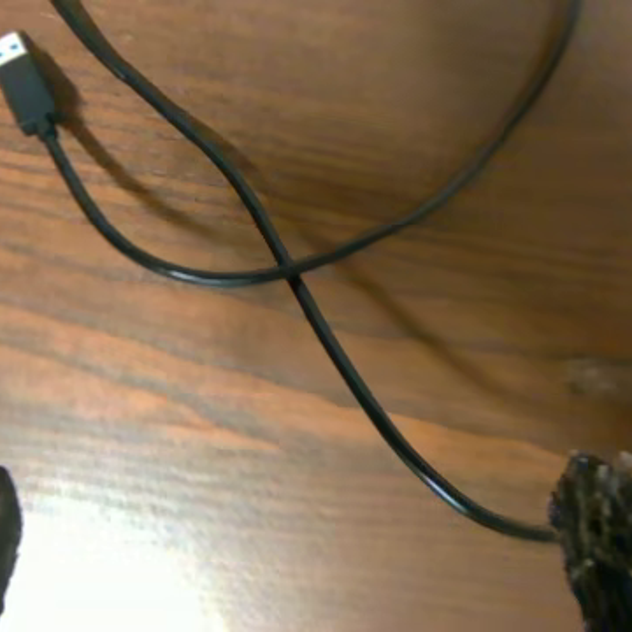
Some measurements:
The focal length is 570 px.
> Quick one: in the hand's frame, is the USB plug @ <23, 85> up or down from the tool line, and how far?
Up 6.2cm
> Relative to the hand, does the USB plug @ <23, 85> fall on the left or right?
Left
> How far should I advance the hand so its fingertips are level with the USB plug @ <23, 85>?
Around 13.4cm
